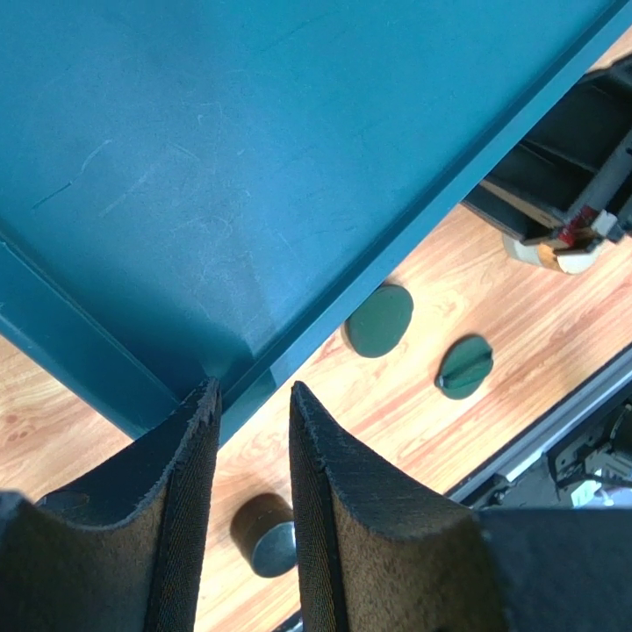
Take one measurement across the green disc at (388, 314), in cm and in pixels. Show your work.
True span ≈ 5.3 cm
Edges: (354, 349), (409, 294)
Span in the image = √((409 − 354)² + (349 − 294)²) = 78 px
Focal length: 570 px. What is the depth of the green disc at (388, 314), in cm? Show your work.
Depth = focal length × true span / span in the image = 570 × 5.3 / 78 = 38.7 cm
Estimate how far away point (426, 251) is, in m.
0.389
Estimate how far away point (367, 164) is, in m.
0.147
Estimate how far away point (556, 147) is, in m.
0.246
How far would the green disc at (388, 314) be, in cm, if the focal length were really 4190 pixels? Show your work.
Depth = focal length × true span / span in the image = 4190 × 5.3 / 78 = 284.7 cm
